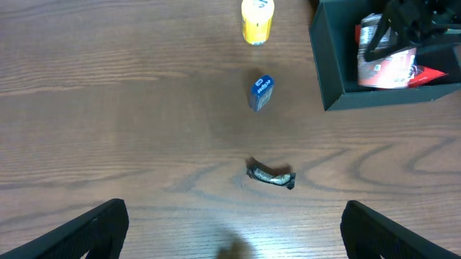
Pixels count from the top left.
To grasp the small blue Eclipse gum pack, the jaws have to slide right.
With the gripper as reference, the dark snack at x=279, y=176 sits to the right.
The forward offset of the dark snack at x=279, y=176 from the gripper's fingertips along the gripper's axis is 24 cm.
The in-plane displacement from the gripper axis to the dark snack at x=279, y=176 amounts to 8 cm to the right and 17 cm down.
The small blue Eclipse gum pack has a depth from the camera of 37 cm.
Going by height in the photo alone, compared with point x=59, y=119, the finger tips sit lower.
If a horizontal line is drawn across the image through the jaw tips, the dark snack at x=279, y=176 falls above it.
